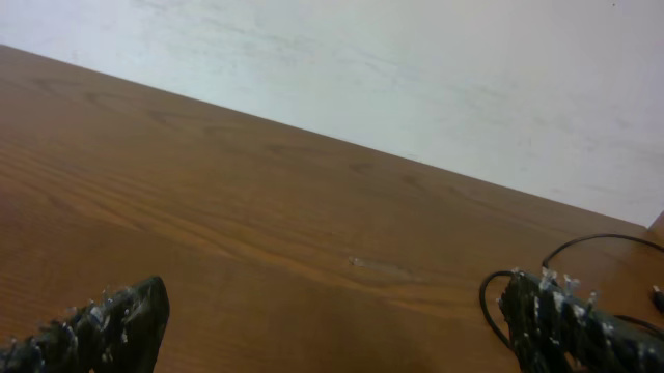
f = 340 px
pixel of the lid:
not in view
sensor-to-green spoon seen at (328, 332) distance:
not visible
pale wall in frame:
yes
